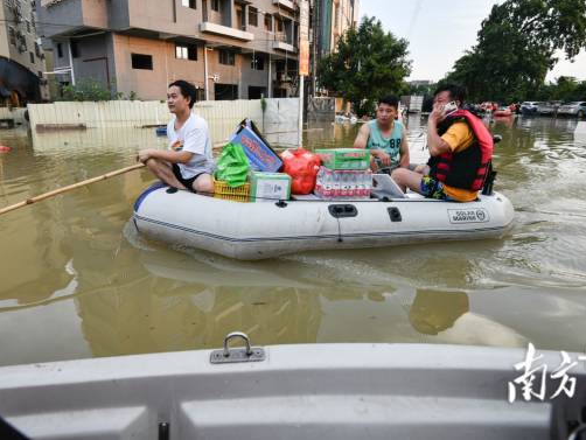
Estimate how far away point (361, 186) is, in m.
4.199
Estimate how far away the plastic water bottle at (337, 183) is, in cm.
415.2
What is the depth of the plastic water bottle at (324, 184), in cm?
414.1
